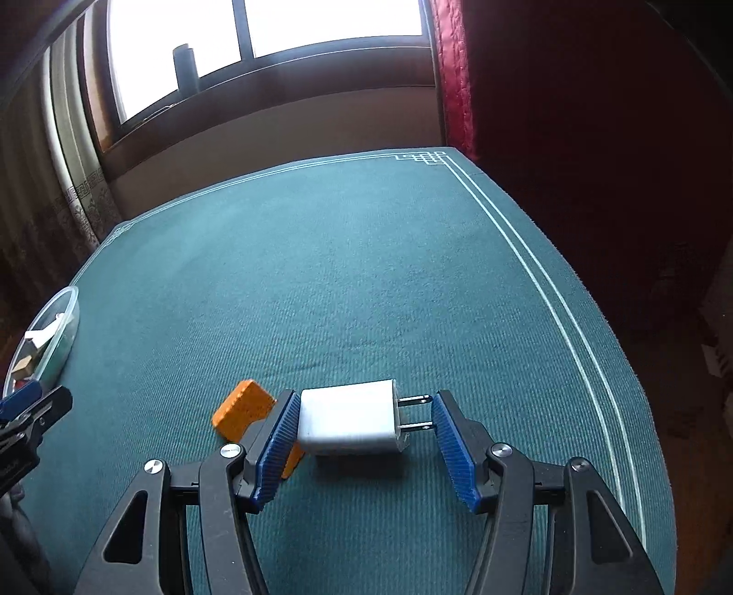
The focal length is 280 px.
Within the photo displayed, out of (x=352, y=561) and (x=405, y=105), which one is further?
(x=405, y=105)

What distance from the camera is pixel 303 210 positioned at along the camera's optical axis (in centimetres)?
29.3

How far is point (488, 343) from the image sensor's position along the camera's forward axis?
155mm

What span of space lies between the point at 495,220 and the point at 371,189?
5.87 inches

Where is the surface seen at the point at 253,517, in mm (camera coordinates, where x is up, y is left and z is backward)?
(-94, 55, -102)

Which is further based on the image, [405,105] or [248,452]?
[405,105]

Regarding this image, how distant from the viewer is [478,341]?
0.157 m

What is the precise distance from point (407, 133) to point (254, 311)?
611 mm

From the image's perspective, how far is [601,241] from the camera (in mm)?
424

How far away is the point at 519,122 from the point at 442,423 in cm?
48.5

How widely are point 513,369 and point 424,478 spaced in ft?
0.254

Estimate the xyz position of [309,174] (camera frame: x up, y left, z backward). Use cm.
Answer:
(22.0, 8.8, -37.5)

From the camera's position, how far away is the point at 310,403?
11.6cm

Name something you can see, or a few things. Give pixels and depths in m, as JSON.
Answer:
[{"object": "white plug adapter", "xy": [350, 420], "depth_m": 0.108}, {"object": "green bench", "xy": [366, 274], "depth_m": 0.206}, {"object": "orange block", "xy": [242, 409], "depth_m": 0.118}]

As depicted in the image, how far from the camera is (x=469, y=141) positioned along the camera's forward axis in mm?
395

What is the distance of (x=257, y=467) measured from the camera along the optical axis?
0.221 feet

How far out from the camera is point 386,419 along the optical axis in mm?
105
